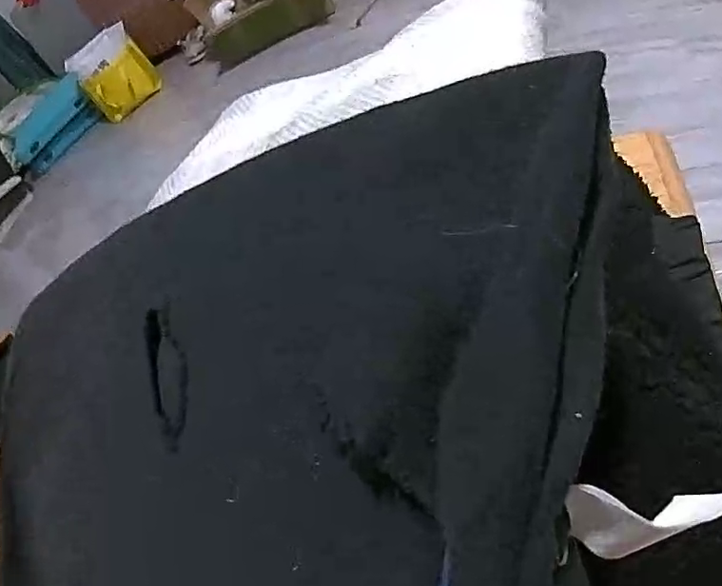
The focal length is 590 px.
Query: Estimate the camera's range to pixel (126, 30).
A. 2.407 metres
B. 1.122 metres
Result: A
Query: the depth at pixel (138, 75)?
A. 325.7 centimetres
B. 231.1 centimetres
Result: B
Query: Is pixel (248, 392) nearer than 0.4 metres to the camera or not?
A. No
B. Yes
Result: B
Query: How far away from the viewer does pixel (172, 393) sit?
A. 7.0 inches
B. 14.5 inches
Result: A
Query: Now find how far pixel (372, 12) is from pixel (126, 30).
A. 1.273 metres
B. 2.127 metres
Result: A
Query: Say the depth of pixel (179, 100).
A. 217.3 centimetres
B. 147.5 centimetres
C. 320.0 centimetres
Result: A
